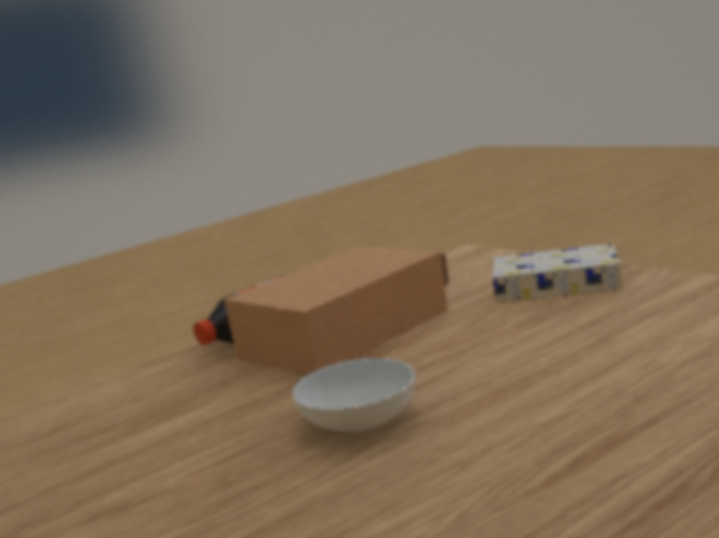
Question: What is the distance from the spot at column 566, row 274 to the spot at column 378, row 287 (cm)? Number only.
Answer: 24.0

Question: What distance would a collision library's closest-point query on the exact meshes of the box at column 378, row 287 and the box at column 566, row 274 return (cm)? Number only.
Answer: 6.0

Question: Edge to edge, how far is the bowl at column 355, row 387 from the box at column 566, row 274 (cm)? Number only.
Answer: 27.4

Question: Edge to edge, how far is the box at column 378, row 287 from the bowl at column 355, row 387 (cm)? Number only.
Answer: 7.5

